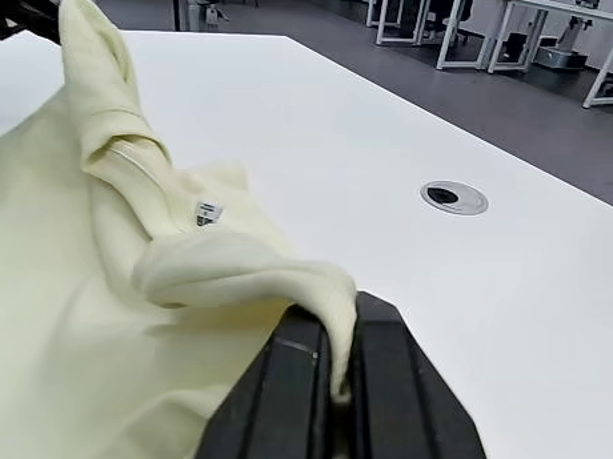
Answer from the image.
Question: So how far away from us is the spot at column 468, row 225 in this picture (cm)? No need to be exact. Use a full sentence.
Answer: The camera is separated from the spot at column 468, row 225 by 34 cm.

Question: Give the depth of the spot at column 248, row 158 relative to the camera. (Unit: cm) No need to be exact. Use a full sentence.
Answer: The estimated depth of the spot at column 248, row 158 from the camera is 41 cm.

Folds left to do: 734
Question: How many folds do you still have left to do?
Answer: I have 734 folds left to do.

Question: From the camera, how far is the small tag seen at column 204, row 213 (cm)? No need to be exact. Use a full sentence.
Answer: Along the camera's viewing axis, the small tag seen at column 204, row 213 is 29 cm out.

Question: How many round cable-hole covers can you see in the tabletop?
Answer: I can see one.

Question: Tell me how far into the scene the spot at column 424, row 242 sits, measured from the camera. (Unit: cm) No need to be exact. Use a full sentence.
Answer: The distance between the lens and the spot at column 424, row 242 is 31 cm.

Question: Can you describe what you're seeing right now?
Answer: I see a pale yellow piece of cloth held up in my dark gripper above a white tabletop, with more white-framed desks in the background.

